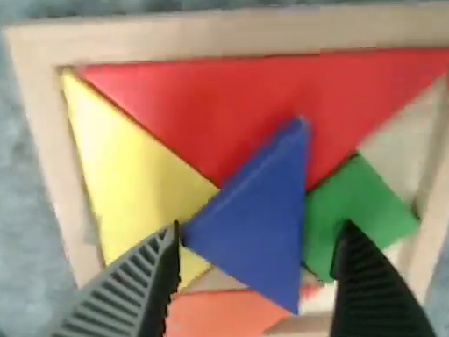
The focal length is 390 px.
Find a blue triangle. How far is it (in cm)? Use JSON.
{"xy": [245, 232], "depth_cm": 11.5}
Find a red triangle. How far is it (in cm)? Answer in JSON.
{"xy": [213, 109], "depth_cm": 10.4}
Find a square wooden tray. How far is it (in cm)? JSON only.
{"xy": [438, 131], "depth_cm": 11.3}
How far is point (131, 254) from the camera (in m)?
0.11
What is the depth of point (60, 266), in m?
0.14
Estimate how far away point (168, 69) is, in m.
0.10
